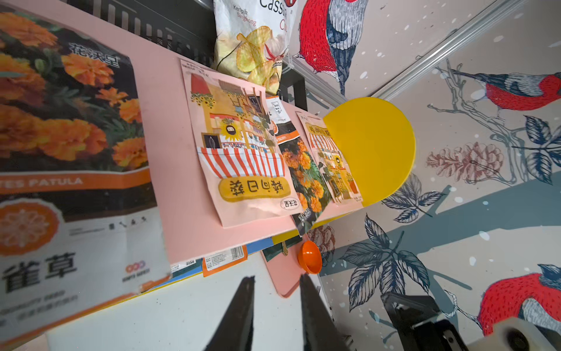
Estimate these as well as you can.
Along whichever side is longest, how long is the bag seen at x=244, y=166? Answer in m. 0.175 meters
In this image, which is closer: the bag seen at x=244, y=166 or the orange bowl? the bag
